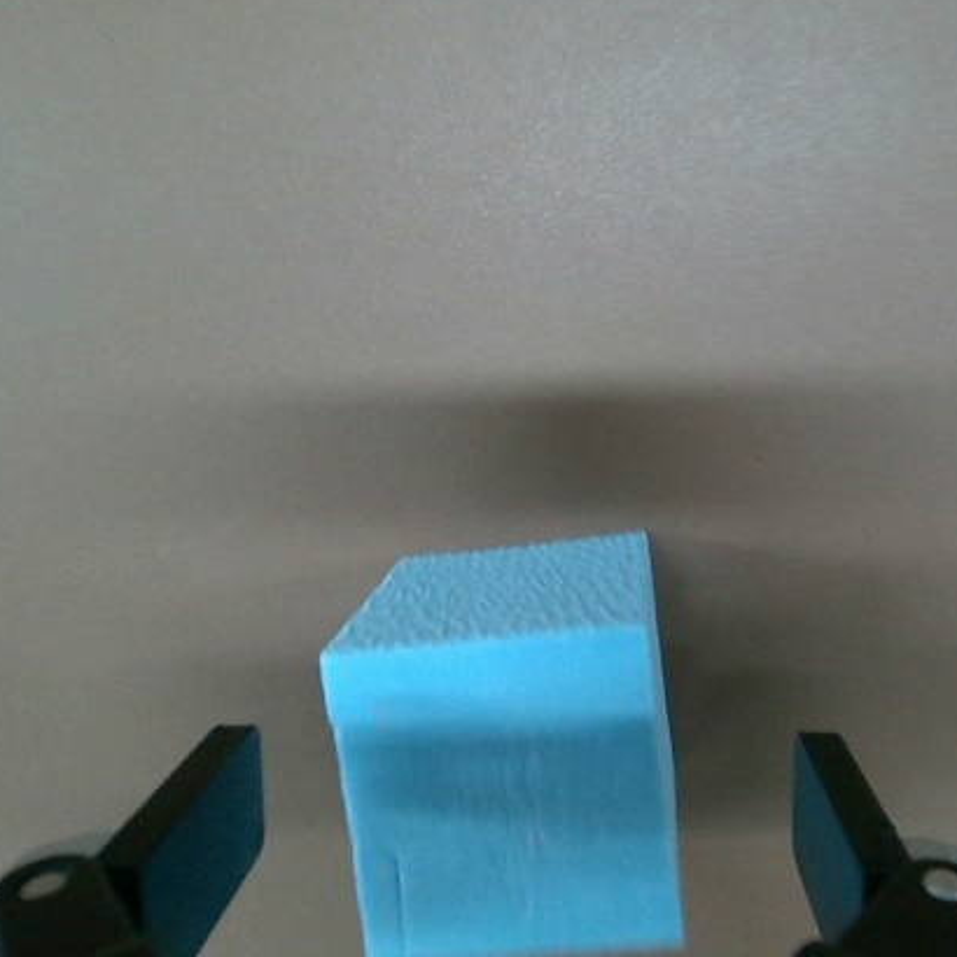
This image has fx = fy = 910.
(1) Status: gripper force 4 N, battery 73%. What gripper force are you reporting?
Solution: My gripper force is 4 N.
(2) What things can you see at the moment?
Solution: A blue block, two gripper fingers and a grey-brown surface
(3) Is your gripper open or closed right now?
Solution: Open
(4) Exercise: find the lateral displacement from the fingertips to the blue block at [505, 771]. Report lengths in meters.
Solution: Close to 0.003 meters to the left.
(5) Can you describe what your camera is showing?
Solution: A light blue block with a textured top face sits on a plain grey-brown surface, between two dark gripper fingers.
